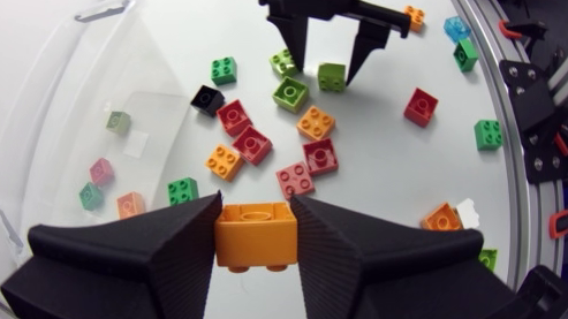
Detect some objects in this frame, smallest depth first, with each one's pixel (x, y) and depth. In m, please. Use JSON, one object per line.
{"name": "green toy brick", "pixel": [91, 197], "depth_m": 0.212}
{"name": "green toy brick", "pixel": [118, 122], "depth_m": 0.236}
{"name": "green toy brick", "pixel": [466, 55], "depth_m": 0.249}
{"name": "red toy brick", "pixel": [422, 105], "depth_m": 0.253}
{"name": "red toy brick", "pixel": [295, 179], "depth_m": 0.260}
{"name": "red toy brick", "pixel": [320, 158], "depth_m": 0.272}
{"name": "green toy brick", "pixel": [331, 76], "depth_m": 0.282}
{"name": "green toy brick", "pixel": [183, 190], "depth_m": 0.290}
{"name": "red toy brick", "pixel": [252, 145], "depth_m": 0.297}
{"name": "green toy brick", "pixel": [290, 95], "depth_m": 0.310}
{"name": "red toy brick", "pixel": [233, 118], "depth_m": 0.318}
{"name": "green toy brick", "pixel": [224, 70], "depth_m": 0.339}

